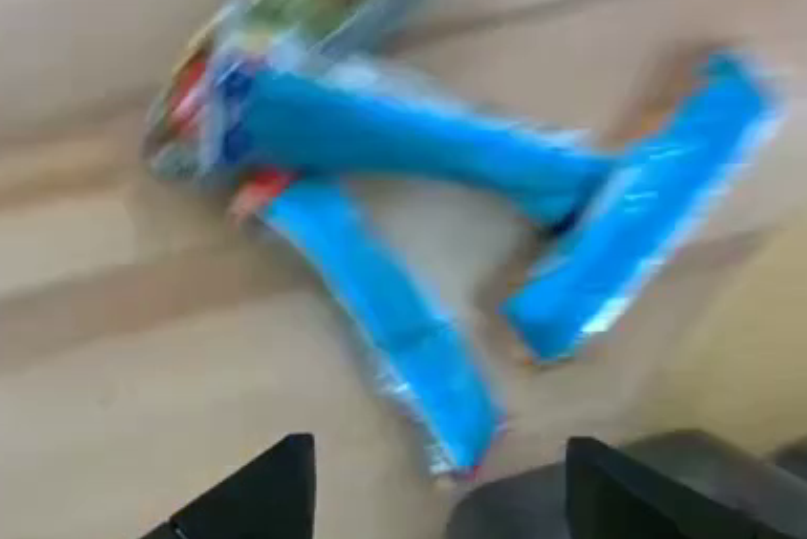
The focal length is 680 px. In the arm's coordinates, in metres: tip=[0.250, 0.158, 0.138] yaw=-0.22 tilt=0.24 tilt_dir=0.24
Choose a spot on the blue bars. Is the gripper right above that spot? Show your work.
Blue bars: at (395, 351)
Spot straight below the gripper: (327, 309)
Error right in the image ≈ 0.019 m
Error up in the image ≈ -0.011 m
Image right, in the arm's axes = (cos(yaw), sin(yaw)) = (cos(-0.22), sin(-0.22)) = (0.976, -0.218)
Image up, in the arm's axes = (-sin(yaw), cos(yaw)) = (0.218, 0.976)
Move = error right × image right + error up × image up = 0.019 × (0.976, -0.218) + (-0.011) × (0.218, 0.976) = (0.016, -0.015) m
Target = tip + move = (0.250, 0.158) + (0.016, -0.015) = (0.266, 0.143) m
Distance to move = √(0.016² + (-0.015)²) = 0.022 m
Lined up (within 0.02 m)? 0.022 ≥ 0.02, so no
